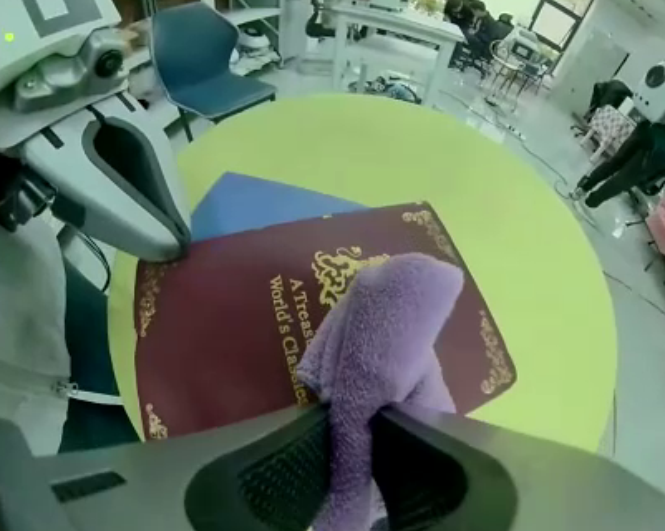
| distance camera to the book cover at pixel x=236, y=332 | 13.6 centimeters |
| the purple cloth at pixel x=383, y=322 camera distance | 9.2 centimeters |
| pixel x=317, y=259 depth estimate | 16.2 centimeters |
